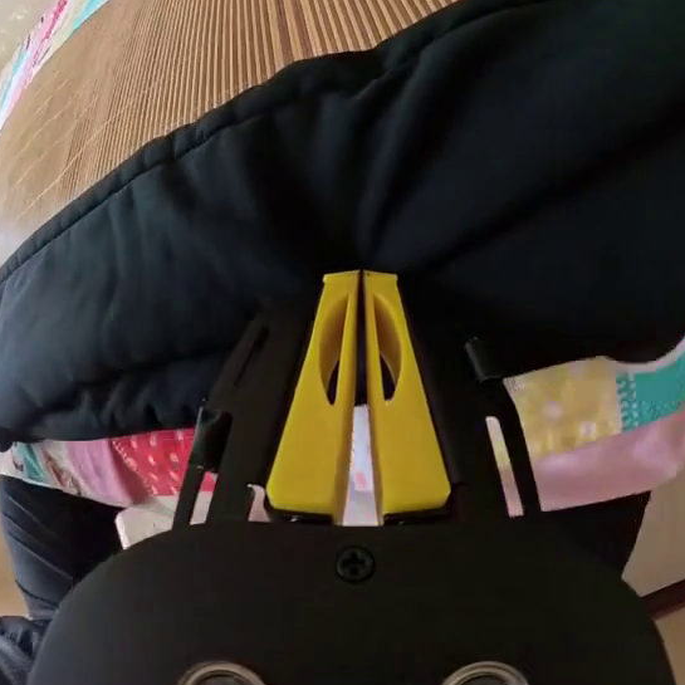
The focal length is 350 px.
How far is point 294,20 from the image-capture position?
0.643ft

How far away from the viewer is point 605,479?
0.129 meters

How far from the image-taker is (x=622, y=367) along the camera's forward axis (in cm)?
11.6

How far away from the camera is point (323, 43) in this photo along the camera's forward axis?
0.185 meters

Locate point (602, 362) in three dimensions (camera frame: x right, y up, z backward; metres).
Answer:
(0.104, -0.011, -0.119)

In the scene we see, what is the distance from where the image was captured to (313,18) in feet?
0.621

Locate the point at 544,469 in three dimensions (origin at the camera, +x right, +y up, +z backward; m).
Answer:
(0.087, -0.058, -0.135)

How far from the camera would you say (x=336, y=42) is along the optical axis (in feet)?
0.596

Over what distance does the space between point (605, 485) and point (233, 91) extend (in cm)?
33.4

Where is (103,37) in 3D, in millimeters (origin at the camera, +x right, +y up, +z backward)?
(-400, 473, -348)

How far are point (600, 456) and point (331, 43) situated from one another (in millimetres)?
287

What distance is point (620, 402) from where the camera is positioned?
11.7 cm

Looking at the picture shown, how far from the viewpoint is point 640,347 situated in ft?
0.360

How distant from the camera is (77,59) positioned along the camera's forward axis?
0.382 metres
